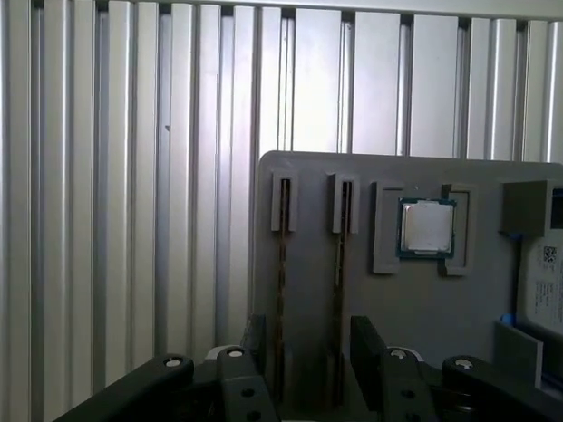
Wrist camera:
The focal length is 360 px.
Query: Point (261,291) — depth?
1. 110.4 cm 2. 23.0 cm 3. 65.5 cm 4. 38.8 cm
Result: 2
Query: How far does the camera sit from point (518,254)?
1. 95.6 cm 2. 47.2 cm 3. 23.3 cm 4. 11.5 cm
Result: 3
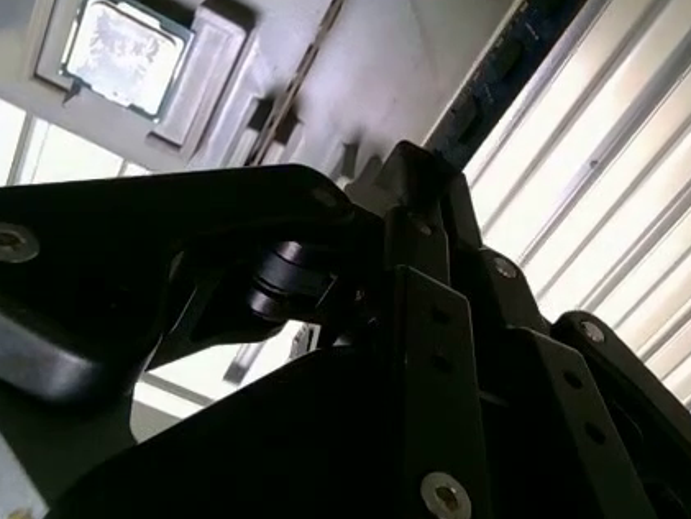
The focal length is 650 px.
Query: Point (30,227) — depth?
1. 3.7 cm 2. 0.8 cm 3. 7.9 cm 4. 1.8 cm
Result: 3
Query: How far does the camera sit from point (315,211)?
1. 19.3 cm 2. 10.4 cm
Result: 2
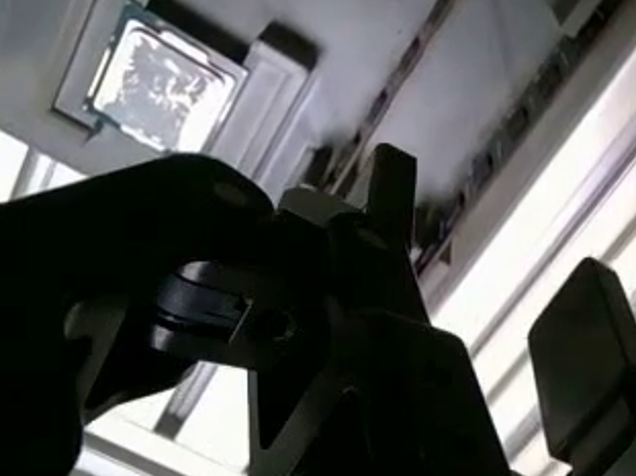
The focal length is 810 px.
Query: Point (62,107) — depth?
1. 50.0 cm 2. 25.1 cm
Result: 2
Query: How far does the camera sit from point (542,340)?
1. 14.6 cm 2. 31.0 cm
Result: 1
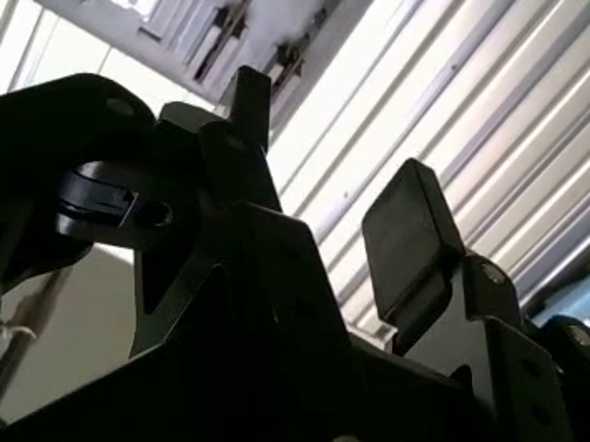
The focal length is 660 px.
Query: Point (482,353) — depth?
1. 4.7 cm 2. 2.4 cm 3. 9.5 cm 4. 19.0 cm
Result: 3
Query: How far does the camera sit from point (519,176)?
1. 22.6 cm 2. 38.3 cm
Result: 2
